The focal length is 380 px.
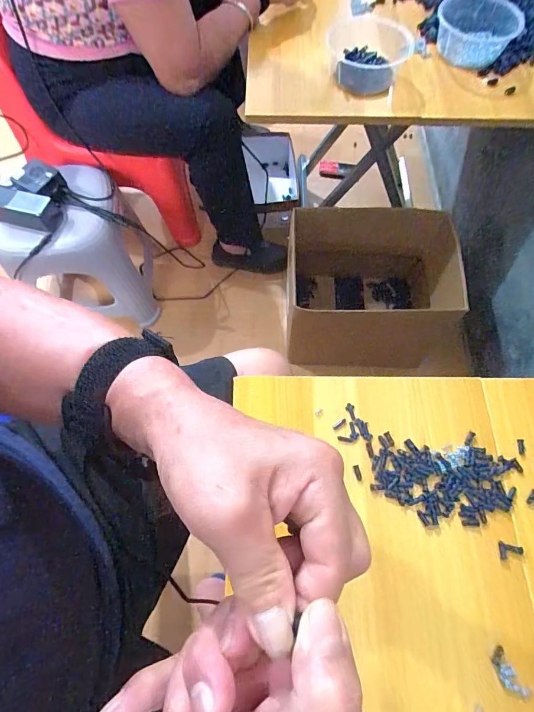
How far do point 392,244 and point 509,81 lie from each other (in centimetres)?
37.0

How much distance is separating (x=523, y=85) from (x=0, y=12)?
3.315 ft

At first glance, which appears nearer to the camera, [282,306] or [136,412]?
[136,412]

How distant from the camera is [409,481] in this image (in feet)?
1.305

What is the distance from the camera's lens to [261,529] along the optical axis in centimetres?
15.3

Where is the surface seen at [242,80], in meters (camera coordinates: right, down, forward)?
(-0.046, -0.524, 0.750)

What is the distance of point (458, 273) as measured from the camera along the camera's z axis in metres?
0.832

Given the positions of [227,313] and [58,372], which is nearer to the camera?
[58,372]

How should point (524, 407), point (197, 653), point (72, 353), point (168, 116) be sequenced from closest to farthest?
1. point (197, 653)
2. point (72, 353)
3. point (524, 407)
4. point (168, 116)

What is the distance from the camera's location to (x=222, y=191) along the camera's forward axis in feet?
3.443

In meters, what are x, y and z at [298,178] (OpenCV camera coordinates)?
(0.107, -0.597, 1.309)

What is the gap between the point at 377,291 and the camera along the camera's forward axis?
1.110 meters

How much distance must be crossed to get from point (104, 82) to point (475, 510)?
1.015 metres

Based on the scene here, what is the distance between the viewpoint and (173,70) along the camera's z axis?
2.543ft

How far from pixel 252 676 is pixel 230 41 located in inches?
36.83

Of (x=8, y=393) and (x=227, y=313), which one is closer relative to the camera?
(x=8, y=393)

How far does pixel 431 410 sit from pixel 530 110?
22.55 inches

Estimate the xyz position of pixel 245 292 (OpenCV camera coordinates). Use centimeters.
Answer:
(-6.0, -17.6, 108.7)

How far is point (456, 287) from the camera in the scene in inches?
33.35

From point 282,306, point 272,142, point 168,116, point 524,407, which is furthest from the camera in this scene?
point 272,142

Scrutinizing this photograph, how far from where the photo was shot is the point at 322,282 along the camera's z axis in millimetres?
1124

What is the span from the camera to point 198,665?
14.9 centimetres

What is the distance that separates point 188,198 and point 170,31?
391mm
